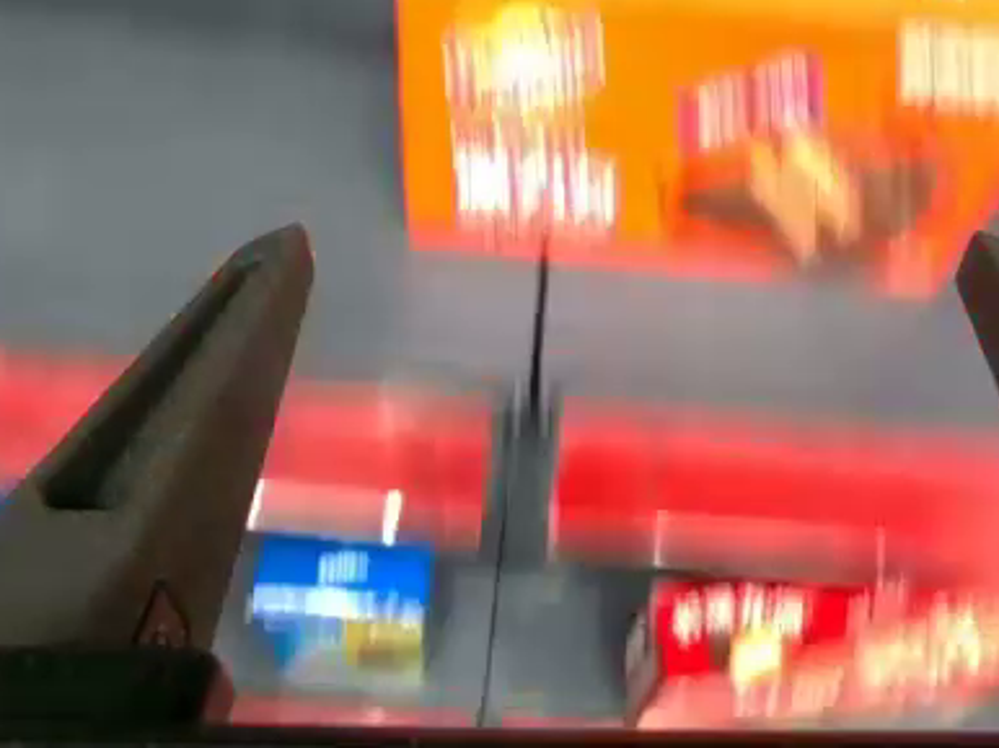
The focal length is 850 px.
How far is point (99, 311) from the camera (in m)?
0.242
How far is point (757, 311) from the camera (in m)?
0.268
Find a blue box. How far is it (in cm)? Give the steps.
Position in the image: (340, 591)
Edges: (247, 606), (428, 606)
Apparent size = 428 − 247 = 181 px
Physical size ≈ 10.0 cm
Distance from the camera = focal length × physical size ÷ apparent size = 850 × 10.0 ÷ 181 = 47.0 cm
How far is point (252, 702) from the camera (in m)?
0.545
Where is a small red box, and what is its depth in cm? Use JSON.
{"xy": [749, 653], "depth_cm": 49.8}
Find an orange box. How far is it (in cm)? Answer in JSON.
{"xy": [720, 91], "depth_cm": 22.8}
